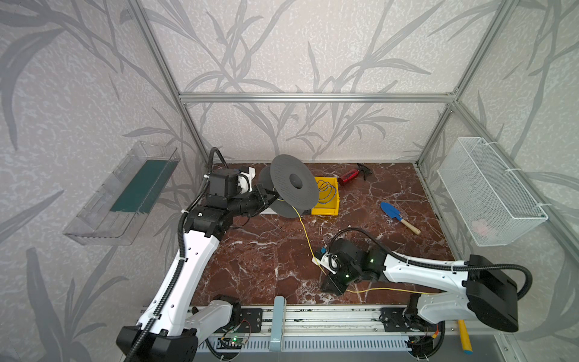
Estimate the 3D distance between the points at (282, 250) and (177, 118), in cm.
74.6
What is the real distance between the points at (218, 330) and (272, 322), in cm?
17.8
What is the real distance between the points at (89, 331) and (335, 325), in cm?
70.0
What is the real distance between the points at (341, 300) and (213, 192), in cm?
59.9
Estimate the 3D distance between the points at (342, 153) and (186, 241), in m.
0.953
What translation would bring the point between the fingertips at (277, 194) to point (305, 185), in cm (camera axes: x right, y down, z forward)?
8.8, -2.9, 2.2
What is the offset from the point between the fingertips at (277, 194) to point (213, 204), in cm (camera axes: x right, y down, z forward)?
-13.0, 1.4, -17.9
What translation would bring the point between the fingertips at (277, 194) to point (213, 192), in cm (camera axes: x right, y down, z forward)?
-12.5, -1.5, -18.8
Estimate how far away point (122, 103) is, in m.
0.700
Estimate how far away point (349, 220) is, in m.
1.010
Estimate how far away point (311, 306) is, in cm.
79.0
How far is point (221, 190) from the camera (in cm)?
51.5
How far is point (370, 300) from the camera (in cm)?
80.0
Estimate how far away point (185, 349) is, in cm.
40.5
